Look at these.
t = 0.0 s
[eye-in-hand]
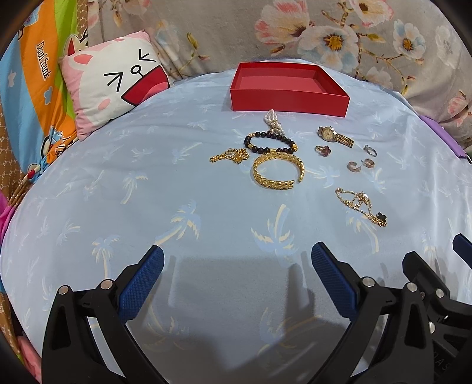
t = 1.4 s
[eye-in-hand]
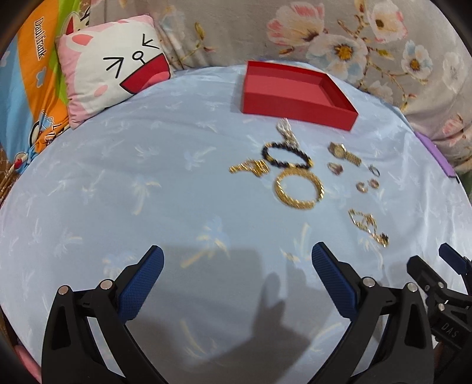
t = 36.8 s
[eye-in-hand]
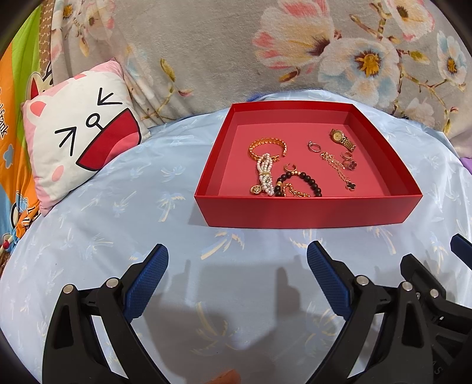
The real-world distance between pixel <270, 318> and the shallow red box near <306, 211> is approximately 9.5 centimeters.
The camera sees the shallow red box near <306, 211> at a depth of 15.1 centimeters.
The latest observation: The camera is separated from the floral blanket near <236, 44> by 29.7 centimeters.
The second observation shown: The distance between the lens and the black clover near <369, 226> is 17.1 centimeters.
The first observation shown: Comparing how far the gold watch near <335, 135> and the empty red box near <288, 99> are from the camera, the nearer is the gold watch.
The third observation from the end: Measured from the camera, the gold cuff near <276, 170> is 20.3 centimeters away.
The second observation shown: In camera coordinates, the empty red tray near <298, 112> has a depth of 31.3 centimeters.
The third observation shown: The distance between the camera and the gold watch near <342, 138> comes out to 25.8 centimeters.
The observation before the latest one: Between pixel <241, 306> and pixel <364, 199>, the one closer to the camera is pixel <241, 306>.
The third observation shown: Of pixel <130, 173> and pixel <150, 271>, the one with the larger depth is pixel <130, 173>.
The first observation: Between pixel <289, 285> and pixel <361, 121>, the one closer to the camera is pixel <289, 285>.
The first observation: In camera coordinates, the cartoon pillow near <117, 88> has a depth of 38.1 centimeters.
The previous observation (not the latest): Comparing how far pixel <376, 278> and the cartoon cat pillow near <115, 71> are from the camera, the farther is the cartoon cat pillow near <115, 71>.
